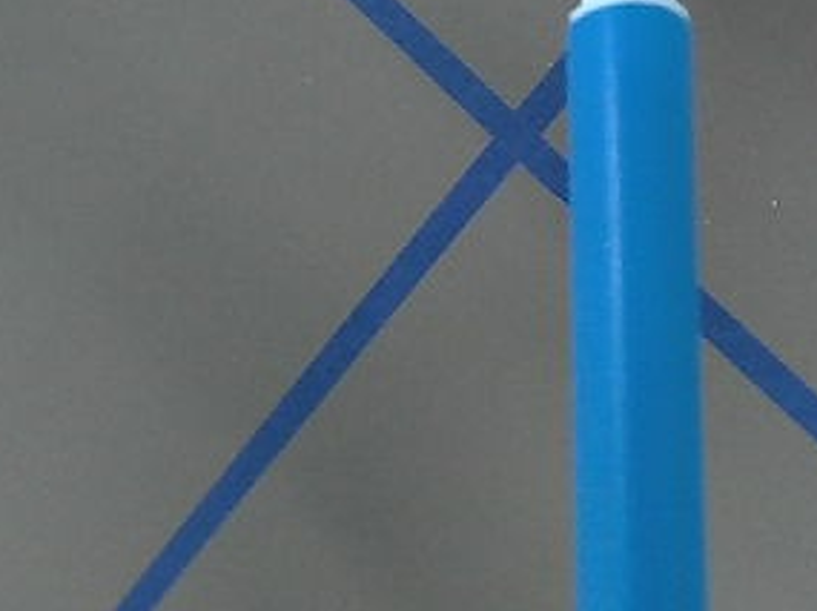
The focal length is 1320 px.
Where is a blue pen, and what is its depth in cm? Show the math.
Position in the image: (640, 560)
Edges: (577, 431), (700, 428)
Apparent size = √((700 − 577)² + (431 − 428)²) = 123 px
True size ≈ 1.4 cm
Depth = focal length × true size / apparent size = 1320 × 1.4 / 123 = 15.0 cm
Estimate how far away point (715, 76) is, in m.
0.357
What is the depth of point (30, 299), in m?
0.444
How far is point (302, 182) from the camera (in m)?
0.404
